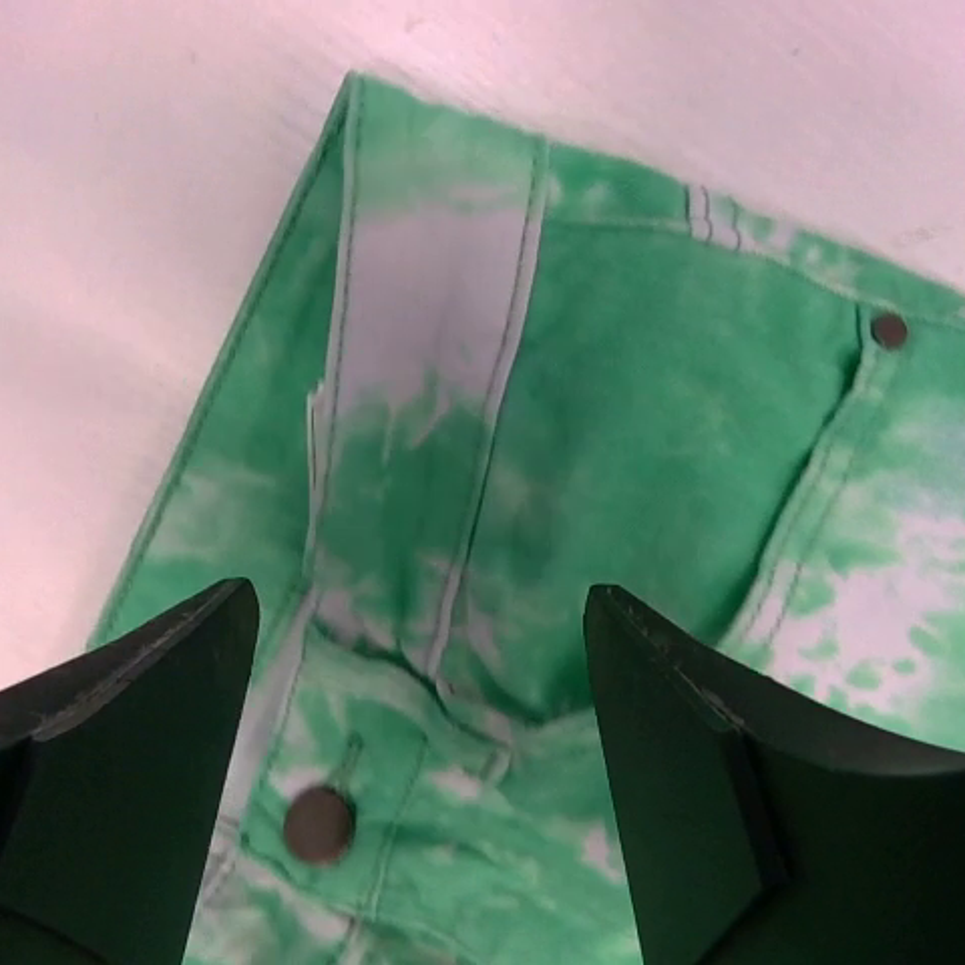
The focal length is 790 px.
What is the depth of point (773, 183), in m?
0.16
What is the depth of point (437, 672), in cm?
17.9
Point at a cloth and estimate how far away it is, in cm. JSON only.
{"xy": [525, 370], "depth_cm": 16.8}
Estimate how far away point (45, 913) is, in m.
0.07
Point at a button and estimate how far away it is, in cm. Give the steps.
Position in the image: (320, 823)
Edge pixels: (284, 825), (354, 825)
Span in pixels = 354 - 284 = 70 px
Physical span ~ 1.7 cm
Depth = focal length * physical span / span in pixels = 790 * 1.7 / 70 = 19.2 cm
